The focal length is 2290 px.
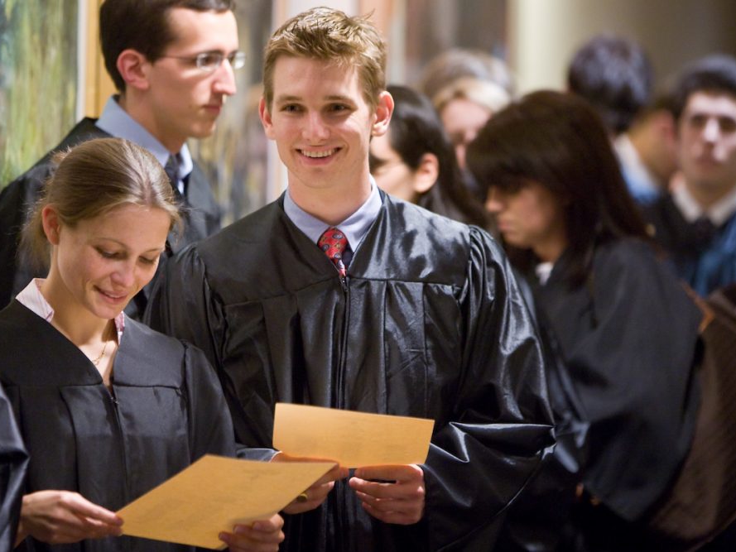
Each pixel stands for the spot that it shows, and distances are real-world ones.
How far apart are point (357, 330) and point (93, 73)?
2223mm

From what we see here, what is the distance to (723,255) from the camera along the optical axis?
38.0 feet

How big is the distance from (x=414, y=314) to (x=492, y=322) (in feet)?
0.85

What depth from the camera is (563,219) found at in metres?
8.34

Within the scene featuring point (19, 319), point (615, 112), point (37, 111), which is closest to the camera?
point (19, 319)

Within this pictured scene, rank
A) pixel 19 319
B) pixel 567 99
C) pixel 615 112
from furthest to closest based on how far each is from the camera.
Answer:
1. pixel 615 112
2. pixel 567 99
3. pixel 19 319

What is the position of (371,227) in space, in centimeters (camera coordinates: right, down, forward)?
(1, -13, 602)

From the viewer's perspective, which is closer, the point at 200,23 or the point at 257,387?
the point at 257,387

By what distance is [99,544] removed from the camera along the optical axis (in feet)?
16.9

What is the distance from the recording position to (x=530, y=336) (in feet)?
20.0

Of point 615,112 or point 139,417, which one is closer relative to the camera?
point 139,417

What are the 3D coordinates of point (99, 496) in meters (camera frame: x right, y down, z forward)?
(-0.59, 0.49, 5.07)

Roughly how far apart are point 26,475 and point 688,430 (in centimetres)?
340

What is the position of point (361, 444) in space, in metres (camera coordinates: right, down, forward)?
(-0.01, 0.38, 5.15)

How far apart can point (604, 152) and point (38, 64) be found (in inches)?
89.0

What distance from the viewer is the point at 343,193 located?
594 cm

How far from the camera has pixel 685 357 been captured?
7.80 m

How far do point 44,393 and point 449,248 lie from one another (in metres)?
1.48

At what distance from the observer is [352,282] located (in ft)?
19.3

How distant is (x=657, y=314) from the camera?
790 centimetres

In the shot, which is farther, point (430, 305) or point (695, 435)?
point (695, 435)

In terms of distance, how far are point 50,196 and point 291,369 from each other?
0.88 metres

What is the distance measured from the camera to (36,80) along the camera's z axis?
23.2 ft
